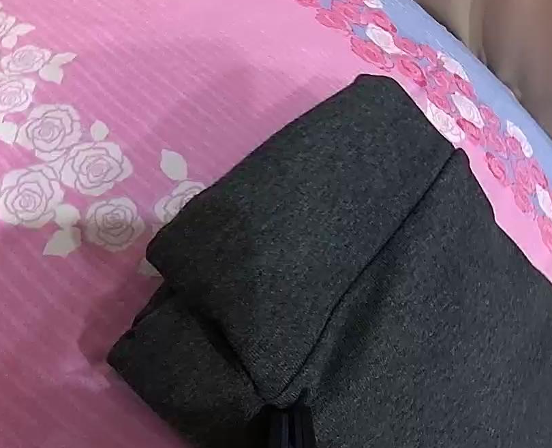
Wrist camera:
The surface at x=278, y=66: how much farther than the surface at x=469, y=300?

62 mm.

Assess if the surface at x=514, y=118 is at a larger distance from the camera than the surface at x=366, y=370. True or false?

True.

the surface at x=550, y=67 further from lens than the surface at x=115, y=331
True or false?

True.

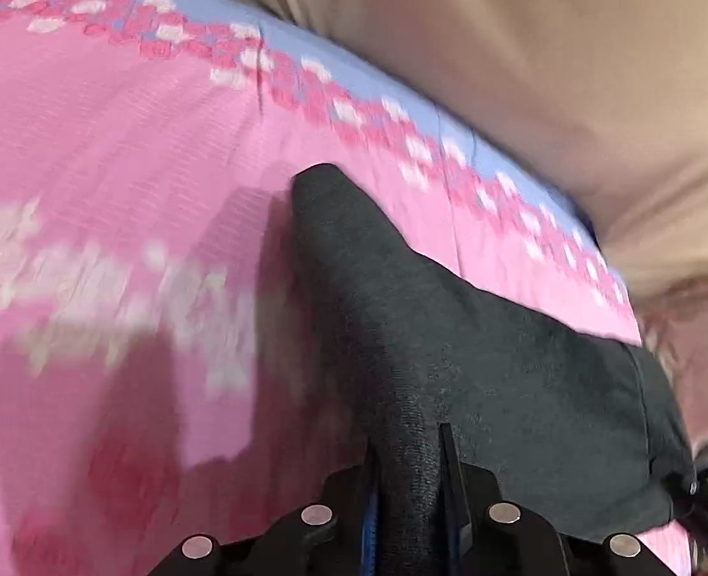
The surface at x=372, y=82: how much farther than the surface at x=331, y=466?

253 mm.

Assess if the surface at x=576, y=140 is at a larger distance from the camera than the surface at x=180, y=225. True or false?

True.

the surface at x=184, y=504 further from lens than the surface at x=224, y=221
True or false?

False.

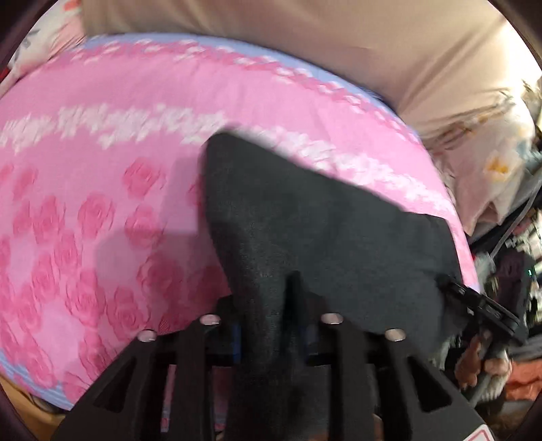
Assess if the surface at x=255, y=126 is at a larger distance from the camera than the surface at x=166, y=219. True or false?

True.

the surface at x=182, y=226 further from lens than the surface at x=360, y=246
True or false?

False.

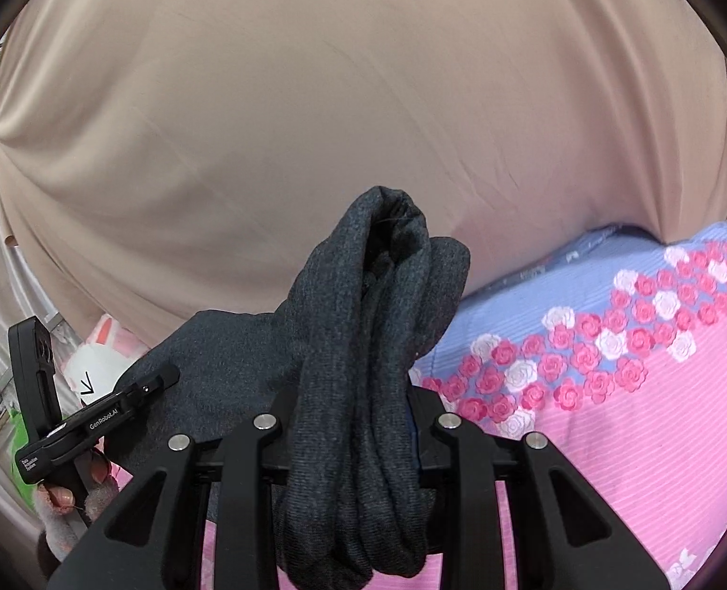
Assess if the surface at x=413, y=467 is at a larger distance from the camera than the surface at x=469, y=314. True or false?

False.

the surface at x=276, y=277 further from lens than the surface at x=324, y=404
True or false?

True.

